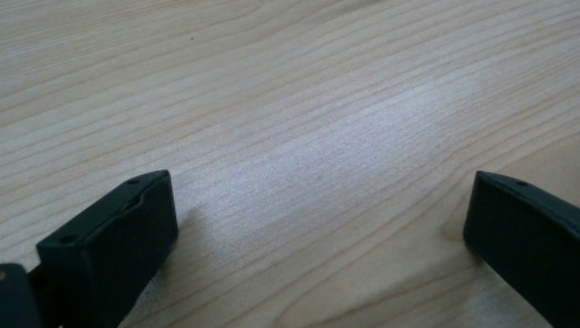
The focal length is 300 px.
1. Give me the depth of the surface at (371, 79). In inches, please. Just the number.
5.0
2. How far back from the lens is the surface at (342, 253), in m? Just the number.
0.095
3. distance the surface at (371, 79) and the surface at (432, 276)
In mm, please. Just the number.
79
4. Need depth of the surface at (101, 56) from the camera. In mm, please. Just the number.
132
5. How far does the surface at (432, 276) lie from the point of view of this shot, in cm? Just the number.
9.2
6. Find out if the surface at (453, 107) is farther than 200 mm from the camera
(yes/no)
no
